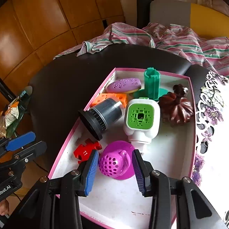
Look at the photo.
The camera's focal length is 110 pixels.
Q1. For this image, determine the depth of the red puzzle-piece block at (87, 150). Use centimeters.
A1. Roughly 15.9 centimetres.

Q2. Judging from the image, how far is the red puzzle-piece block at (87, 150) from point (144, 125) (centimeters)?
A2. Roughly 9.5 centimetres.

Q3. Would you say the pink-rimmed box at (168, 161) lies more than 6 centimetres from where the camera is? Return a boolean.
A3. True

Q4. does the magenta perforated dome at (113, 163) exceed 20 centimetres in distance from the camera
Return a boolean.
A4. False

Q5. What distance separates point (172, 116) from the camera (centimeters)?
A5. Roughly 14.4 centimetres.

